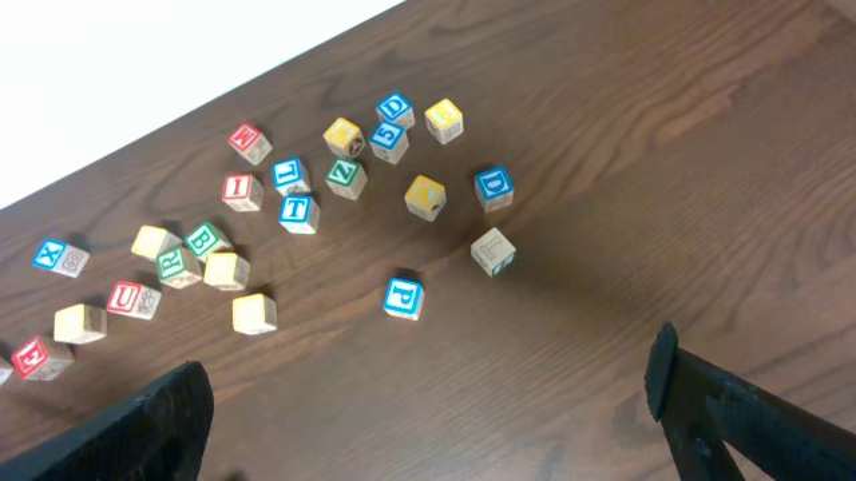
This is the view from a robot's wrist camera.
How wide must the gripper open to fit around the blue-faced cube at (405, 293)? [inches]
I'd estimate 1.4 inches.

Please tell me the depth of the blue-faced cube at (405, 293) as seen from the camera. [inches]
It's roughly 15.5 inches from the lens.

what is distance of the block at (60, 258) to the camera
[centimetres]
The block at (60, 258) sits about 45.1 centimetres away.

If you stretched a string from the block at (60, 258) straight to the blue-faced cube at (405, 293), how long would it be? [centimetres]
They're about 37.1 centimetres apart.

